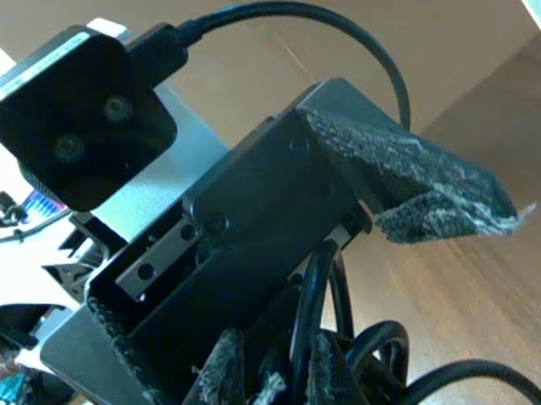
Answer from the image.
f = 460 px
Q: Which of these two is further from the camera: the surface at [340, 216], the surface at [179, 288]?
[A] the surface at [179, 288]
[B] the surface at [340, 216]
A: [B]
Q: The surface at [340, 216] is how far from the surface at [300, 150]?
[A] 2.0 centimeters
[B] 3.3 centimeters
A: [B]
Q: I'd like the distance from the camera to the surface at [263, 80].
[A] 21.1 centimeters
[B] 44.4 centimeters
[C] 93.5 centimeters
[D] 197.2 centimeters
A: [C]
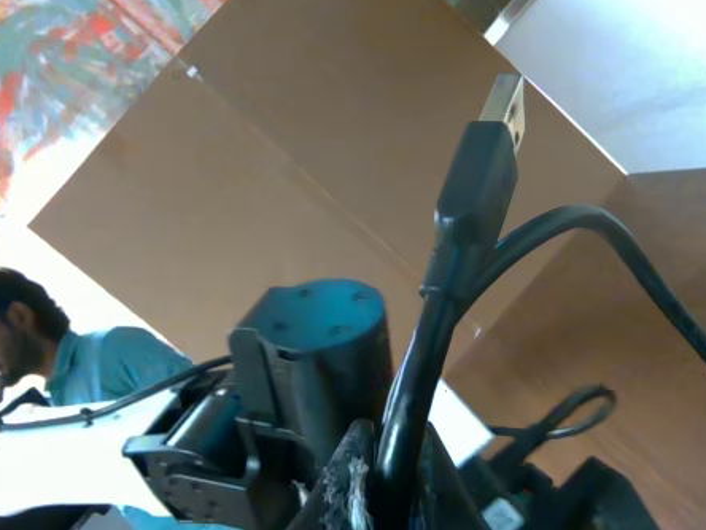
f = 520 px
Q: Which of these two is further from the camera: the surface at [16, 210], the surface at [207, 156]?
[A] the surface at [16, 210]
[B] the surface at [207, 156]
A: [A]
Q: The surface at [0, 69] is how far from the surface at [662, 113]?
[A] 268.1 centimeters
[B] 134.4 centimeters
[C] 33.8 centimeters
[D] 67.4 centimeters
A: [A]
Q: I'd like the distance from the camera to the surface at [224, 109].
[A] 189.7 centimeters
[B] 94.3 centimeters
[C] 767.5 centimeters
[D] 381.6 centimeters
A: [B]
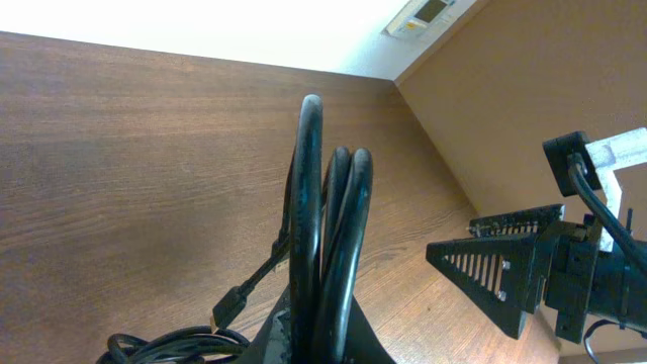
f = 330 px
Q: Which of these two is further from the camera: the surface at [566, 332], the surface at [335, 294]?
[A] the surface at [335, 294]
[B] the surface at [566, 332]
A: [B]
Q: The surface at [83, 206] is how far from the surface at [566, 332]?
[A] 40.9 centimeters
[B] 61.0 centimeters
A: [A]
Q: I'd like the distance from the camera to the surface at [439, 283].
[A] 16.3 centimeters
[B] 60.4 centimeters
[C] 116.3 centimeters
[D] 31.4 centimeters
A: [B]
